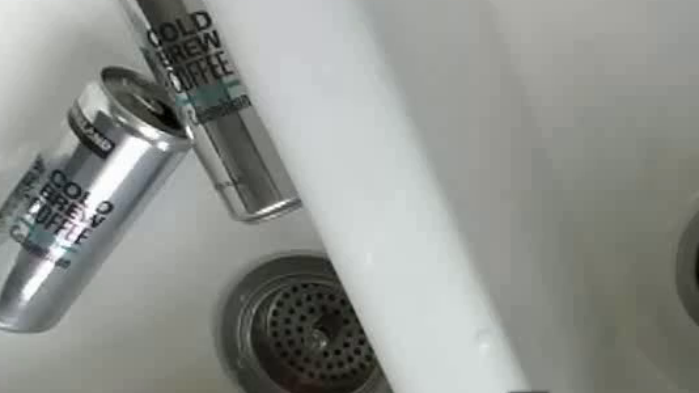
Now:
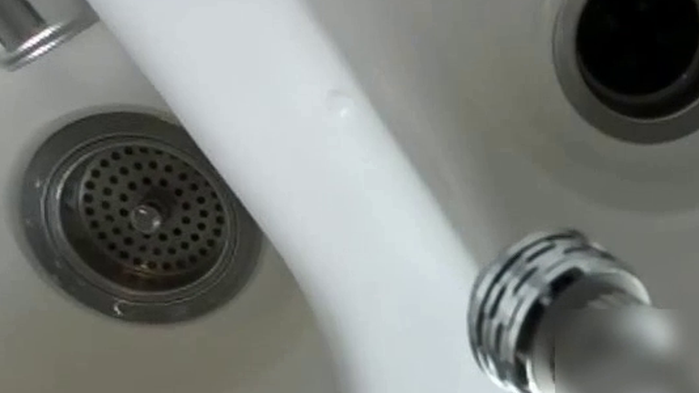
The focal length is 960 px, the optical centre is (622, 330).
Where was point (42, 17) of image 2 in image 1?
[280, 194]
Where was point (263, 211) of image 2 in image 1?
out of view
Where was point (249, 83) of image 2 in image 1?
[421, 319]
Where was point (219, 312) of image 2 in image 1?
out of view
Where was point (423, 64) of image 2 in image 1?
[564, 257]
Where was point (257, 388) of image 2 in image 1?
out of view
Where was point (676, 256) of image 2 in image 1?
out of view
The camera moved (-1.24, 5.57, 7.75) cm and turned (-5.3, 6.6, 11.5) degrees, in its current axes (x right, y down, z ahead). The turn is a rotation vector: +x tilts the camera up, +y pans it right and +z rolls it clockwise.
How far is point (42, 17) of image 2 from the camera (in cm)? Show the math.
Same point in image 1: (280, 194)
Lens distortion: small
Without the rotation = (280, 194) rotated by (5.3, -6.6, -11.5) degrees = (113, 181)
Parallax in y = 181 - 17 = 164 px
Pixels from centre = 181 - 330 = -149 px
Depth = (focal length * move down - pixels from centre * move ahead) / parallax = (960 * 5.57 - (-149) * 7.75) / 164 = (5347.2 - (-1154.75)) / 164 = 6501.95 / 164 = 39.6 cm
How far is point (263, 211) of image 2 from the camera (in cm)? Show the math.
Same point in image 1: out of view, so can't triangulate
Depth by eye: about 30.7 cm
